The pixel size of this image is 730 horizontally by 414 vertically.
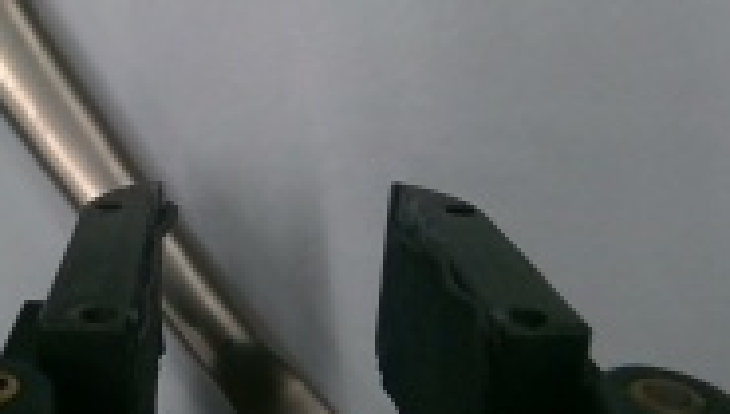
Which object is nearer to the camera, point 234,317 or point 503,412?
point 503,412

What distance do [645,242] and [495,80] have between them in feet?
0.106

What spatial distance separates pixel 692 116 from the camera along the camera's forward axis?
0.137 metres

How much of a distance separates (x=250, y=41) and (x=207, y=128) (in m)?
0.014

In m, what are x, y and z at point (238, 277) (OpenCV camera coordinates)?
(-0.018, 0.010, 0.123)

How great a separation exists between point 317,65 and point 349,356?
43 millimetres

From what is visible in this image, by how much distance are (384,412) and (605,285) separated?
0.122ft

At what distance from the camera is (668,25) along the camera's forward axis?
0.137m

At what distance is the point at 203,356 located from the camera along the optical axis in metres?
0.118

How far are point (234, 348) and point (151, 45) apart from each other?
0.148ft

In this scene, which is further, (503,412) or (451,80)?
(451,80)

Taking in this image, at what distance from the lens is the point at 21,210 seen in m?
0.117

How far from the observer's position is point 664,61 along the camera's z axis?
0.137 m

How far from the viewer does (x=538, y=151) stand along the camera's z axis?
0.435ft

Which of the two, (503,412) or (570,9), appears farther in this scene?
(570,9)

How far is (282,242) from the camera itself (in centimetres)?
12.5

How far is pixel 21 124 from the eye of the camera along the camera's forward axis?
11.3 cm

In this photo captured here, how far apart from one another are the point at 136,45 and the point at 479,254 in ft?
0.207

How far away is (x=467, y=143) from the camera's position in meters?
0.130

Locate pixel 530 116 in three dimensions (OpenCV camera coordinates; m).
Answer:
(0.023, -0.013, 0.132)

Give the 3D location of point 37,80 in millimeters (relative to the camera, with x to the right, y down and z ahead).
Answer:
(-46, -18, 114)
